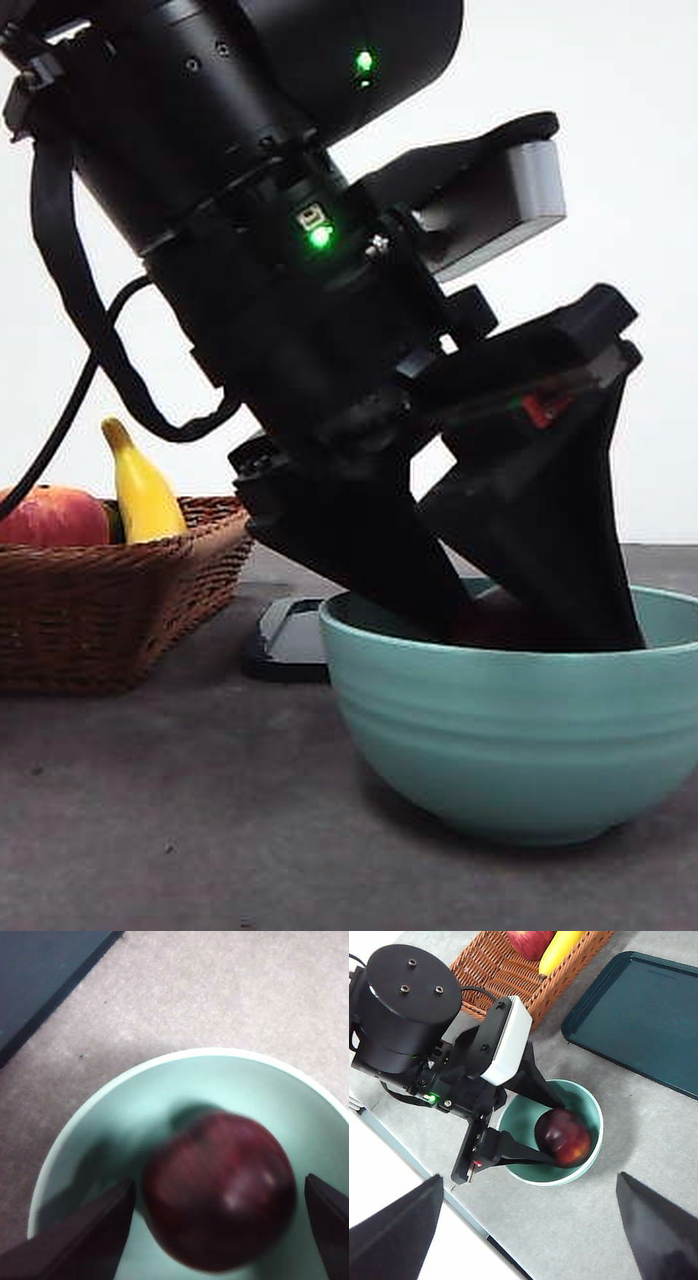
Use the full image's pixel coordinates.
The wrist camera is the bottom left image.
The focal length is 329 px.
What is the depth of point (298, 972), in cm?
21.1
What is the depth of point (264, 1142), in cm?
11.7
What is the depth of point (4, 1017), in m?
0.17
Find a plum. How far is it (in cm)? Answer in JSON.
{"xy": [219, 1188], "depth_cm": 10.3}
